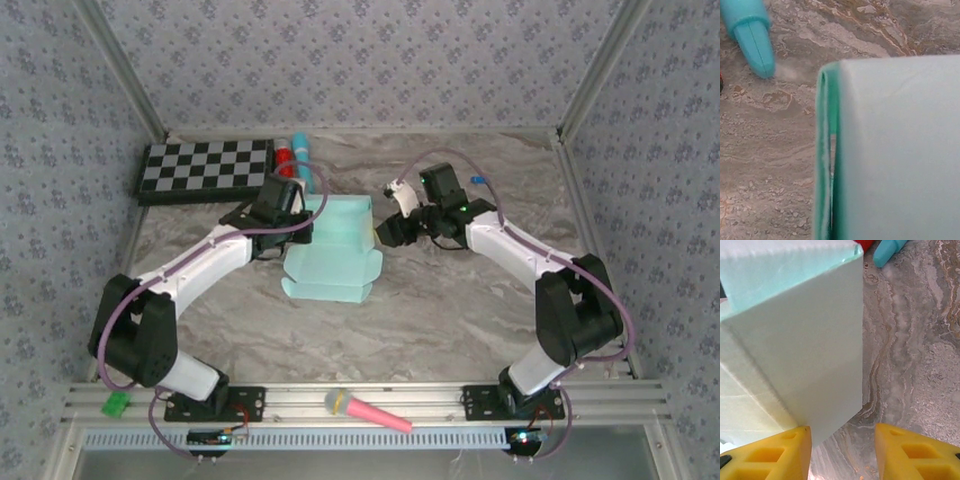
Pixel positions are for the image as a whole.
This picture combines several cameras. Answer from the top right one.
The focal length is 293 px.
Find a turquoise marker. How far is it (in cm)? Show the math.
Location: (746, 21)
Edge pixels: (729, 33), (768, 18)
Span in the image = √((768 − 729)² + (33 − 18)²) = 42 px
Actual span ≈ 3.0 cm
Distance = focal length × actual span / span in the image = 293 × 3.0 / 42 = 20.9 cm
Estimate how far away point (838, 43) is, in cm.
24.1
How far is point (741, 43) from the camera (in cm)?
20.4
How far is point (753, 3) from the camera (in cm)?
20.4
